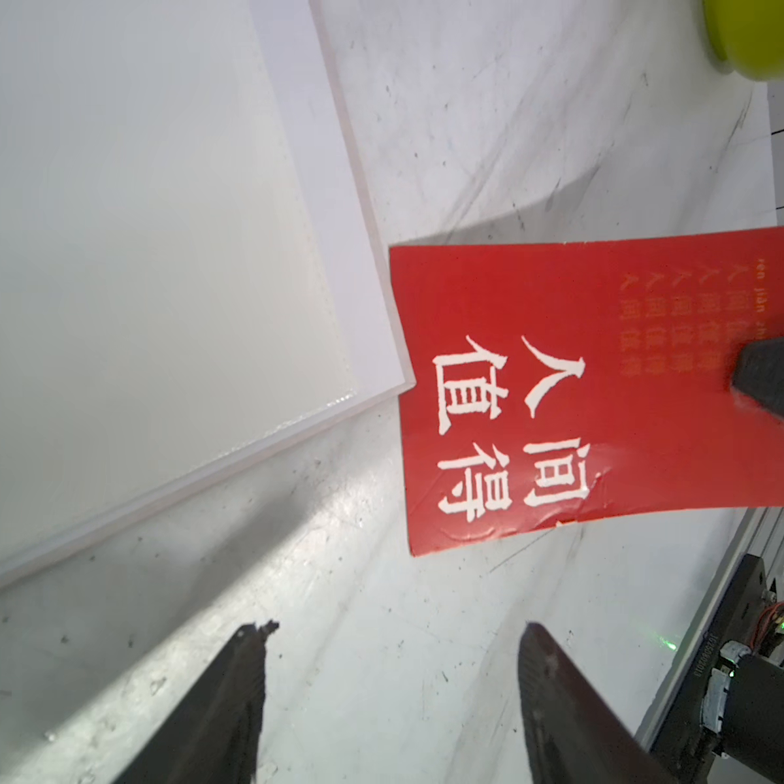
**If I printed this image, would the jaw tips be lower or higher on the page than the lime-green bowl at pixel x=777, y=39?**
In the image, the jaw tips appear lower than the lime-green bowl at pixel x=777, y=39.

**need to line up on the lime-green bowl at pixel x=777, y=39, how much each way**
To center the lime-green bowl on the tool axis, the gripper moves 200 millimeters to the right and 137 millimeters up.

